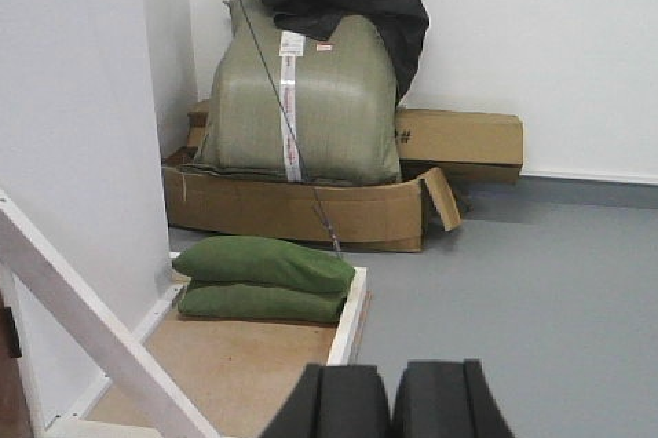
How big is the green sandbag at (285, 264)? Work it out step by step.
Actual size ≈ 45.6 cm
Edges: (182, 253), (354, 272)
Size in pixels = √((354 − 182)² + (272 − 253)²) = 173 px
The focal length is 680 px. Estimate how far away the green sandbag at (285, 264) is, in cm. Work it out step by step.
Distance = focal length × actual size ÷ size in pixels = 680 × 45.6 ÷ 173 = 179.2 cm
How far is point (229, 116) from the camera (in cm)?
208.6
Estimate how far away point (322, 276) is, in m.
1.756
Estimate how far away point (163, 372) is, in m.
1.253
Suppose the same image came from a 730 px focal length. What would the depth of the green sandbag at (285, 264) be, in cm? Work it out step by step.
Distance = focal length × actual size ÷ size in pixels = 730 × 45.6 ÷ 173 = 192.4 cm
